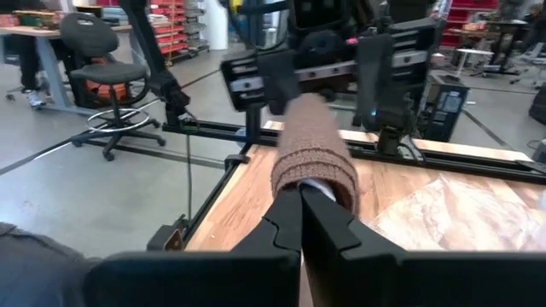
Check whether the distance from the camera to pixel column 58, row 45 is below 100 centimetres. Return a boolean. false
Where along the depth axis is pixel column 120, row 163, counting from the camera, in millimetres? 1914 millimetres or so.
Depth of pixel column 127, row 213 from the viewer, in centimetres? It's 147.6 centimetres away.
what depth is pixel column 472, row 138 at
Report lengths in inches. Its depth is about 103.2 inches.
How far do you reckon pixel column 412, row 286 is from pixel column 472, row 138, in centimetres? Straight line: 321.2 centimetres.
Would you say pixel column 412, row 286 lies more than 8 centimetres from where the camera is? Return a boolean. false
